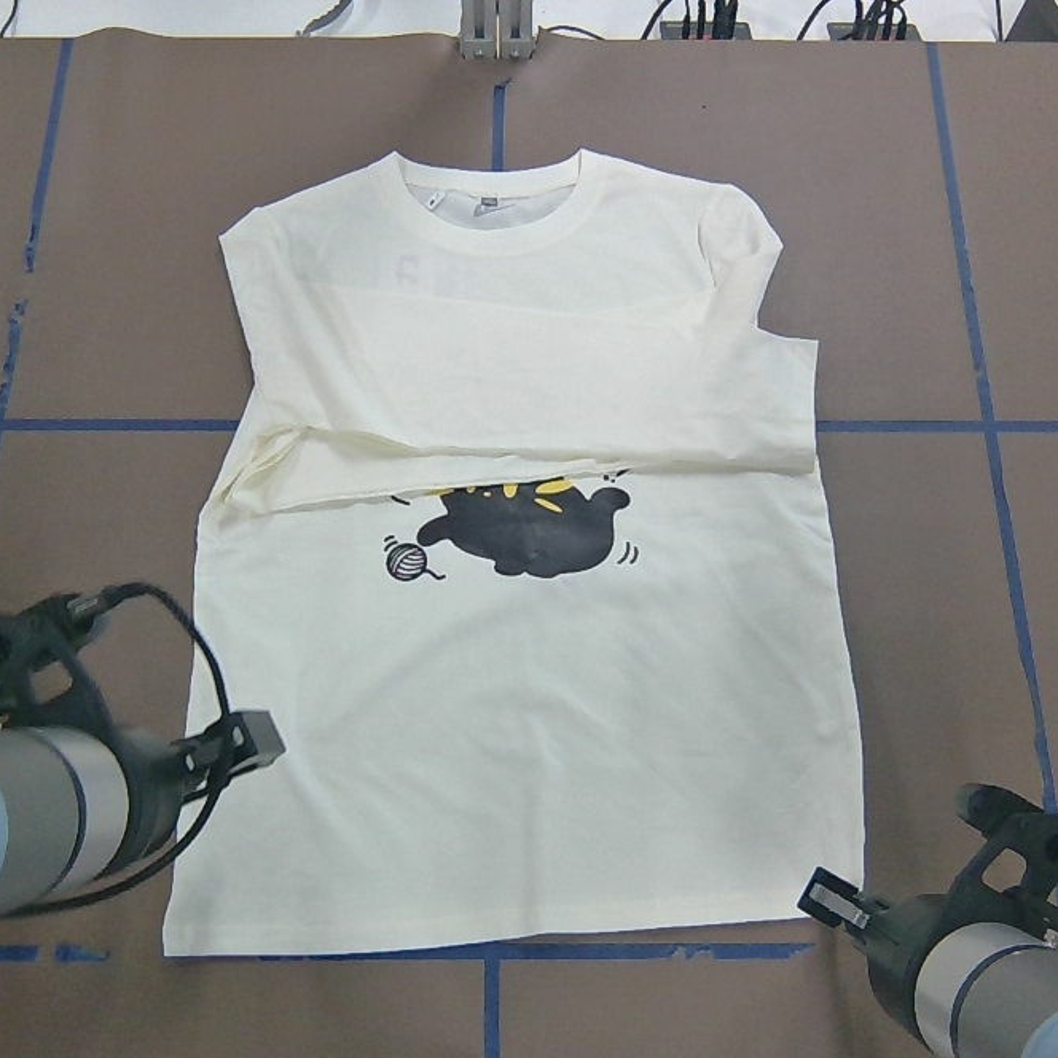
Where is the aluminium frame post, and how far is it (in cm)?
(496, 23), 99.0 cm
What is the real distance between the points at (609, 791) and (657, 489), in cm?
23.9
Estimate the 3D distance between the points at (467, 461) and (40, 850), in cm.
50.6
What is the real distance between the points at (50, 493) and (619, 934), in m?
0.546
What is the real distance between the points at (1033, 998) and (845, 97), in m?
0.834
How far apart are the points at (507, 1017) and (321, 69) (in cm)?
82.9
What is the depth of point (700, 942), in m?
0.762
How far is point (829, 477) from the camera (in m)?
0.890
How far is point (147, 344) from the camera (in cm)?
92.7
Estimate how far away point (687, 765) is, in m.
0.800
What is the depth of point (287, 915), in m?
0.762
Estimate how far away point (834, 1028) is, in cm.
74.2
